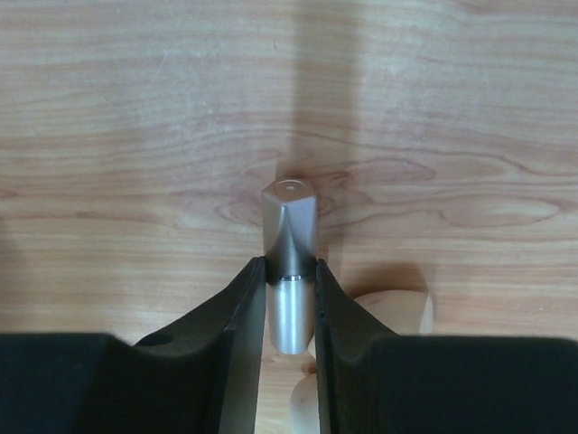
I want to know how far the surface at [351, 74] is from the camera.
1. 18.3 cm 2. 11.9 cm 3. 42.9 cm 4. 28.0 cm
2. 11.9 cm
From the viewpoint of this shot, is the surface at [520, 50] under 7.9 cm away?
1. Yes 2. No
2. No
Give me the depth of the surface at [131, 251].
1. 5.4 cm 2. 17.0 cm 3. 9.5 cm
2. 17.0 cm
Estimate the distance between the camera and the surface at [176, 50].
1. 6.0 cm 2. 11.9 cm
2. 11.9 cm
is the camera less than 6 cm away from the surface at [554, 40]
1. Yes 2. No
2. No
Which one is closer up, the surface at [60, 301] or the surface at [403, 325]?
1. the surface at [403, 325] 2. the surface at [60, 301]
1. the surface at [403, 325]
